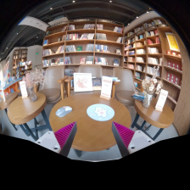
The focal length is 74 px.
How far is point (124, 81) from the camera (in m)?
1.31
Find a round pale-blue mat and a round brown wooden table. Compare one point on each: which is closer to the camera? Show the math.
Round pale-blue mat: at (100, 114), depth ≈ 50.2 cm
Round brown wooden table: at (81, 100), depth ≈ 66.5 cm
Comparison: 50.2 < 66.5
Closer: round pale-blue mat
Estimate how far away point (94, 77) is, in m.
1.24
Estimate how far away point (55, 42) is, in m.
1.52
